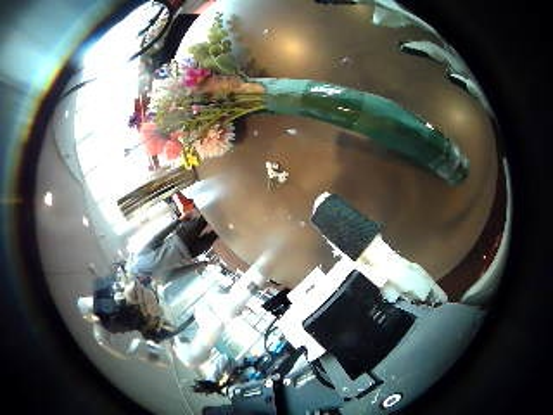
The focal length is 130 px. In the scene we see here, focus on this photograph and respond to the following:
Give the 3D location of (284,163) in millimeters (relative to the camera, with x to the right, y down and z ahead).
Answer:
(18, -61, 191)

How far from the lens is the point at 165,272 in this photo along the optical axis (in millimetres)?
916

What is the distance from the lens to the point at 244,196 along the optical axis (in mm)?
294

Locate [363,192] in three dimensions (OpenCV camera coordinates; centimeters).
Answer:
(11.4, -1.4, 14.1)

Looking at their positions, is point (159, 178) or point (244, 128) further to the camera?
point (159, 178)

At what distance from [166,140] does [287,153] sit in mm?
160

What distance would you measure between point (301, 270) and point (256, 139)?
313 mm

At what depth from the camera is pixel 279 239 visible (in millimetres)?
296

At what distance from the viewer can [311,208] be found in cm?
20.1

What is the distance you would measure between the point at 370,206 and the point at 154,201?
522mm

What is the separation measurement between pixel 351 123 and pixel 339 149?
0.051 meters

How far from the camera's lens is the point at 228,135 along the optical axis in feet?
0.572

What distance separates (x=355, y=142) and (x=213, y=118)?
17.1 cm

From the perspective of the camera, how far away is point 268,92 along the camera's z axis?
3.84 inches

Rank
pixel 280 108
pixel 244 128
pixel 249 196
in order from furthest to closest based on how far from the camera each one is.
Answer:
pixel 249 196 → pixel 244 128 → pixel 280 108

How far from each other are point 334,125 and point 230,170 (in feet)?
0.734

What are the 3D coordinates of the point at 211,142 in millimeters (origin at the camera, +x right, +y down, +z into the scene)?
(-85, -87, 163)

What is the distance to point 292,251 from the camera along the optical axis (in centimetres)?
28.7

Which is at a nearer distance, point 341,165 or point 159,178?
point 341,165

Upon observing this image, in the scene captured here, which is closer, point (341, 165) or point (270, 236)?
point (341, 165)

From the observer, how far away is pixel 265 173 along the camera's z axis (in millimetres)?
224

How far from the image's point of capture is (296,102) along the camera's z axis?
94mm

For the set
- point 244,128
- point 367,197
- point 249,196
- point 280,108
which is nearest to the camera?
point 280,108
